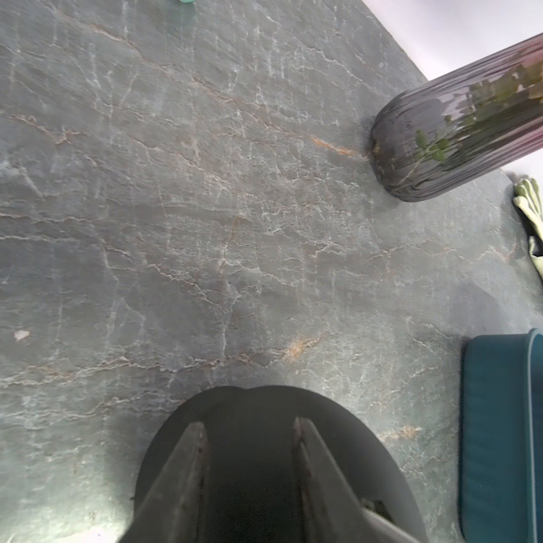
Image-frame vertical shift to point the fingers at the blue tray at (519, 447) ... down
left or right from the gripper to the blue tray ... right
